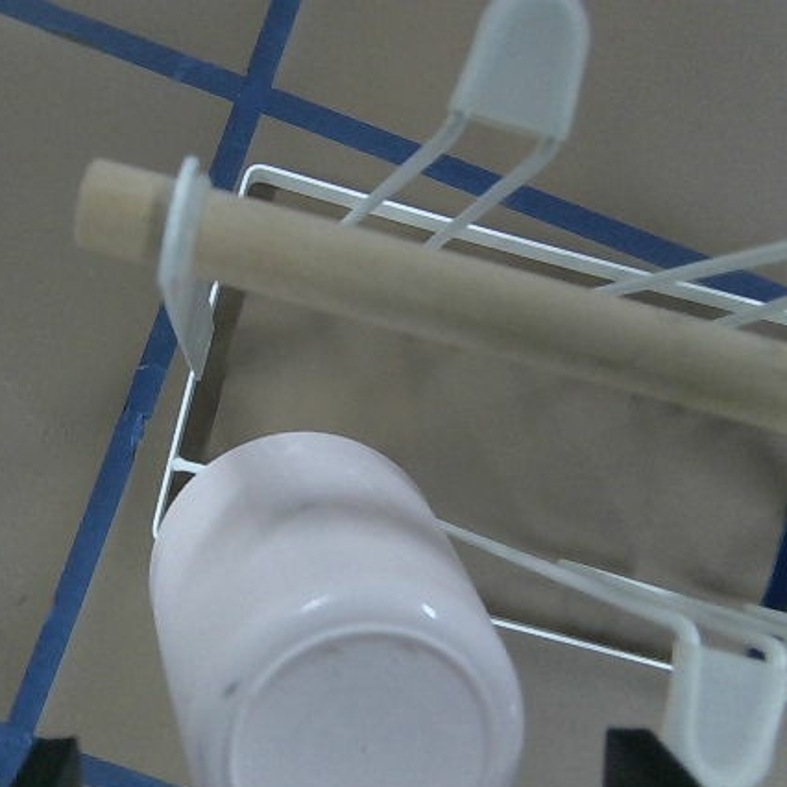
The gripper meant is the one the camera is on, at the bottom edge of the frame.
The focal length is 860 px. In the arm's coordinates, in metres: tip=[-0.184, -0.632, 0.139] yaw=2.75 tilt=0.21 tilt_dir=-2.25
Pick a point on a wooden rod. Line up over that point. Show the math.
Wooden rod: at (508, 305)
Where the gripper would land: (336, 752)
Gap right in the image: about 0.021 m
Gap up in the image: about 0.074 m
Image right, in the arm's axes = (cos(yaw), sin(yaw)) = (cos(2.75), sin(2.75)) = (-0.924, 0.382)
Image up, in the arm's axes = (-sin(yaw), cos(yaw)) = (-0.382, -0.924)
Move = gap right * image right + gap up * image up = 0.021 * (-0.924, 0.382) + 0.074 * (-0.382, -0.924) = (-0.048, -0.060) m
Goal = tip + move = (-0.184, -0.632) + (-0.048, -0.060) = (-0.232, -0.692) m
Length of the move = sqrt((-0.048)^2 + (-0.060)^2) = 0.077 m
Already lined up (within 0.02 m)? 0.077 >= 0.02, so no
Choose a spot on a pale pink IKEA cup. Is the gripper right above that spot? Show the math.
Pale pink IKEA cup: at (333, 741)
Where the gripper would land: (336, 752)
Gap right in the image: about -0.003 m
Gap up in the image: about 0.007 m
Image right, in the arm's axes = (cos(yaw), sin(yaw)) = (cos(2.75), sin(2.75)) = (-0.924, 0.382)
Image up, in the arm's axes = (-sin(yaw), cos(yaw)) = (-0.382, -0.924)
Move = gap right * image right + gap up * image up = -0.003 * (-0.924, 0.382) + 0.007 * (-0.382, -0.924) = (0.000, -0.008) m
Goal = tip + move = (-0.184, -0.632) + (0.000, -0.008) = (-0.184, -0.640) m
Length of the move = sqrt(0.000^2 + (-0.008)^2) = 0.008 m
Lined up (within 0.02 m)? 0.008 < 0.02, so yes
